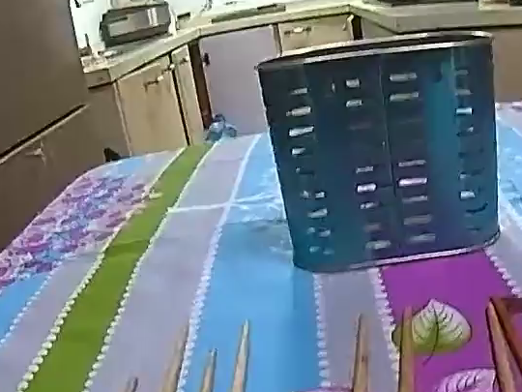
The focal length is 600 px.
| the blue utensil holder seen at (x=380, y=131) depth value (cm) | 35 |
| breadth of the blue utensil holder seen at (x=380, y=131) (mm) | 142 |
